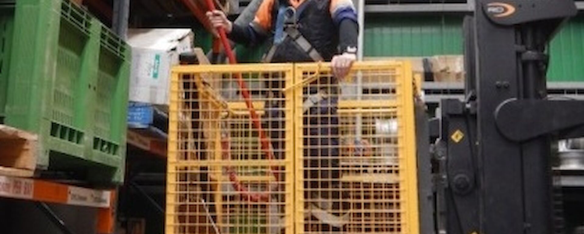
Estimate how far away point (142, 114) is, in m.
5.26
